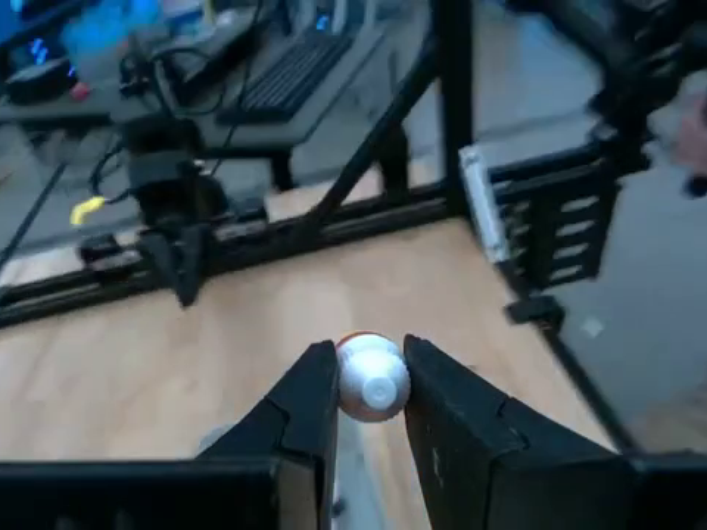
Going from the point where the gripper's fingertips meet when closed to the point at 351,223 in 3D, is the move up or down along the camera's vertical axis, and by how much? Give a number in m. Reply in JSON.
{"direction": "up", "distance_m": 0.081}

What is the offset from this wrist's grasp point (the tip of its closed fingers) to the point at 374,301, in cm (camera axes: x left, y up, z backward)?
(-2.3, -2.4, -48.0)

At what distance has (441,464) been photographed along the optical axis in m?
0.079

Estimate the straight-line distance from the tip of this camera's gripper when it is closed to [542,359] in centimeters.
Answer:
43.3

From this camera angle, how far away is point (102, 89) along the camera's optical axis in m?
0.989

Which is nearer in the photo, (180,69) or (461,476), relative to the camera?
(461,476)

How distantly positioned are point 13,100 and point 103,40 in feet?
0.832

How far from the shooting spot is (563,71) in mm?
2828

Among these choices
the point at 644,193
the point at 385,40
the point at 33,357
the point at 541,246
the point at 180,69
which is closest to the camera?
the point at 33,357

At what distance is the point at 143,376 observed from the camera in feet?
1.789

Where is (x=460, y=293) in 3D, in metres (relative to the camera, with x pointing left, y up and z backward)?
(-0.126, -0.034, -0.579)

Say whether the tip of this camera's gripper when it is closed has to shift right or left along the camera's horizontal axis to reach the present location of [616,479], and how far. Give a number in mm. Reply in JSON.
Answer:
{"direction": "right", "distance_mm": 19}

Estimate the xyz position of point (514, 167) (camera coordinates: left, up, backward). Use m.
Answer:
(-0.240, 0.147, -0.734)

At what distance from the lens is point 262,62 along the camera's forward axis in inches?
42.48

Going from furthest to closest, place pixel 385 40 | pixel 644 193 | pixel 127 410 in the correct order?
1. pixel 644 193
2. pixel 385 40
3. pixel 127 410

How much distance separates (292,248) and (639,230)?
1652 millimetres

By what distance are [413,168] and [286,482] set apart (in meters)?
0.769

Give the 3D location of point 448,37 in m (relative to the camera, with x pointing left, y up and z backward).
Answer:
(-0.104, 0.251, -0.535)

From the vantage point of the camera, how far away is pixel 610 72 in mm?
634

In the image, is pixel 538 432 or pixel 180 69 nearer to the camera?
pixel 538 432

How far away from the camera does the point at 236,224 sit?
2.327 feet

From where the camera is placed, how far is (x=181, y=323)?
0.608m

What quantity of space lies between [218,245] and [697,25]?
631 mm

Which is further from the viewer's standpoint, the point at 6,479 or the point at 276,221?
the point at 276,221

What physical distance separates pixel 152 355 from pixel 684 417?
0.692 meters

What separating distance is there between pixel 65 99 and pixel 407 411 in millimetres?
1157

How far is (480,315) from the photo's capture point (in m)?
0.548
